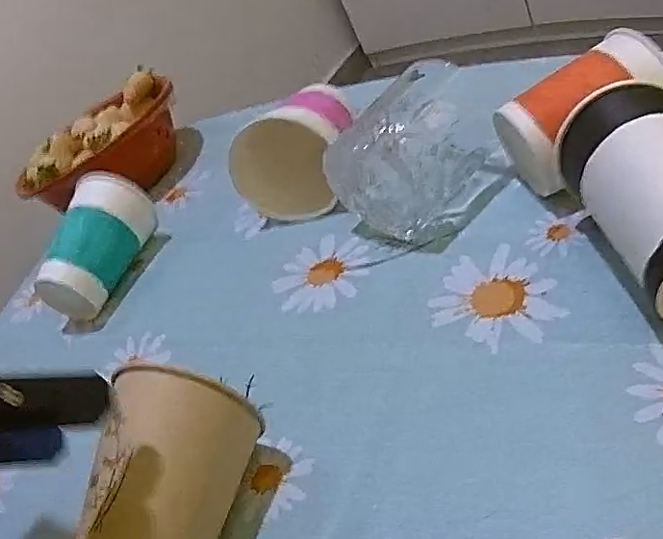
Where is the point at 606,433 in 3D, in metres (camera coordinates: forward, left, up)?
(0.198, -0.104, -0.058)

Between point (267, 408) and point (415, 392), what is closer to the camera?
point (415, 392)

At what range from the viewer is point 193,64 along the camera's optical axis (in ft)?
3.807

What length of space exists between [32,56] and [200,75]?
41.0 cm

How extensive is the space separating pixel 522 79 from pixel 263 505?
1.196 ft

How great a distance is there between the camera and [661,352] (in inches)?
8.38

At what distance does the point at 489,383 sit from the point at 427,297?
6.5 centimetres

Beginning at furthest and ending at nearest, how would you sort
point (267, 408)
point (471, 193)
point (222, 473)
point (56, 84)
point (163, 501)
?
point (56, 84) > point (471, 193) > point (267, 408) > point (222, 473) > point (163, 501)

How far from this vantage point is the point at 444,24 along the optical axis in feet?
5.148

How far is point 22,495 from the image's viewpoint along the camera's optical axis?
30.6 cm

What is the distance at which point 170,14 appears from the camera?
43.25 inches

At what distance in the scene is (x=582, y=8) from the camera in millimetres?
1378

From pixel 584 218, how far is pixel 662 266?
0.315 ft

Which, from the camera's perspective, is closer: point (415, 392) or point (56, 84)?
point (415, 392)

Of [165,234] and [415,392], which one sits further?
[165,234]

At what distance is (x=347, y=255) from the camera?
13.52 inches

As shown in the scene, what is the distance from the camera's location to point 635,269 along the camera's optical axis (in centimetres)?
21.8

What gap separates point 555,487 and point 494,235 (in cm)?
15.0

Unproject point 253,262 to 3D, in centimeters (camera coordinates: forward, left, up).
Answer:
(37.9, 5.0, 0.5)

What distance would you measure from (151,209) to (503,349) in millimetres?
301

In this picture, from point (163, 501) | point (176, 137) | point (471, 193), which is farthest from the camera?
point (176, 137)

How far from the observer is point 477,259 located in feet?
0.978

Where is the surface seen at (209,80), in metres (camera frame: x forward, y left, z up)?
(1.201, 0.256, 0.410)
